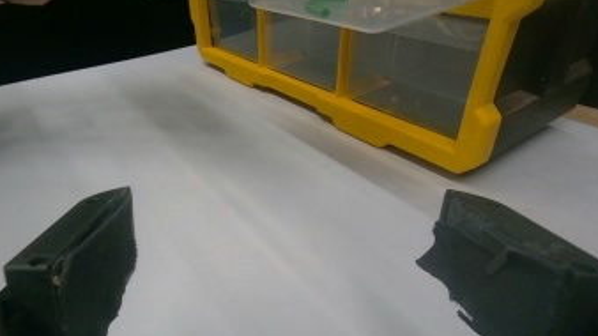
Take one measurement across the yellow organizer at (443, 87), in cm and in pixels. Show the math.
Physical size ≈ 33.9 cm
Edges: (229, 75), (588, 75)
Size in pixels = 588 - 229 = 359 px
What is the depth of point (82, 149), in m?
0.36
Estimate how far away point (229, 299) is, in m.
0.20
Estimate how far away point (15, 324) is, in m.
0.07
